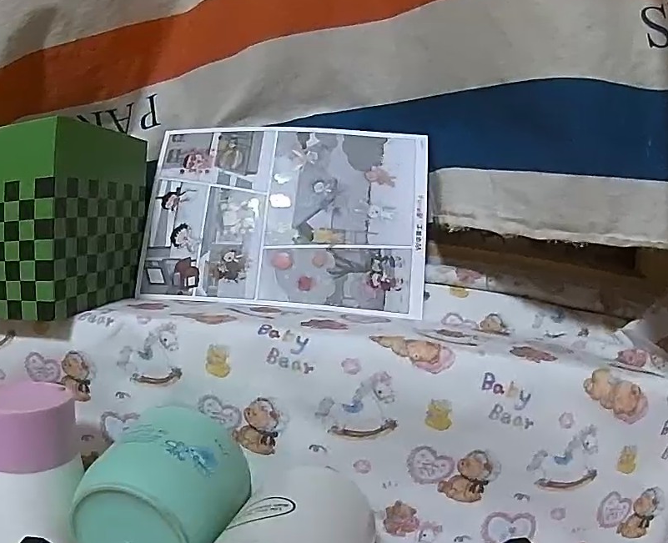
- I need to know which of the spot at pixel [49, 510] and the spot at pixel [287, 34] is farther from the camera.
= spot at pixel [287, 34]
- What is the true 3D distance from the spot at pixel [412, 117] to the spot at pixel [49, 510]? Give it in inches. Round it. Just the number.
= 15
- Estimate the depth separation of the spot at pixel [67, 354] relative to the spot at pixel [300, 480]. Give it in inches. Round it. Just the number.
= 2
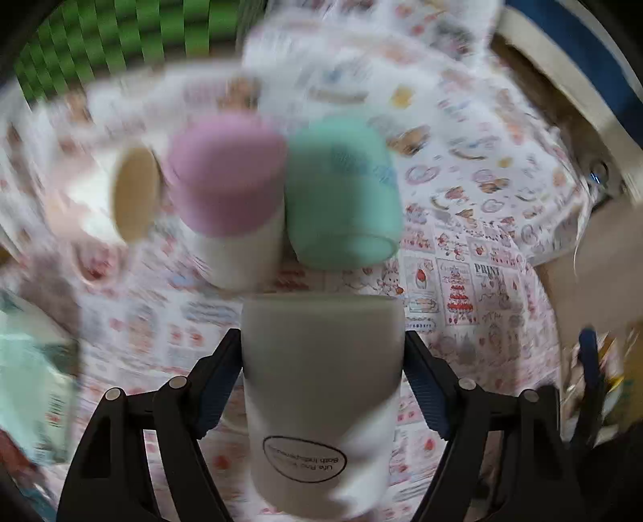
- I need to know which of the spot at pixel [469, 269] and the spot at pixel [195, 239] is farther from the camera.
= spot at pixel [469, 269]
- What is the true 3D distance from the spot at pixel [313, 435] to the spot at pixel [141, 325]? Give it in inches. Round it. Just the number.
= 6
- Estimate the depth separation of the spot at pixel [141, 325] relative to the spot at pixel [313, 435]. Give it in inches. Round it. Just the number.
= 3
